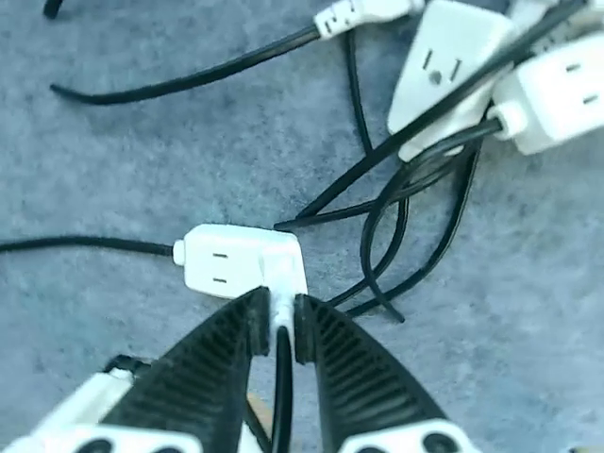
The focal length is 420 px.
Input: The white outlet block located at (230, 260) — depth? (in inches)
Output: 7.3 inches.
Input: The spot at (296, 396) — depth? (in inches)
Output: 8.9 inches.
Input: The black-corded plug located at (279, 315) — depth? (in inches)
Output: 5.1 inches.
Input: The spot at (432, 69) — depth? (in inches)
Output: 6.0 inches.
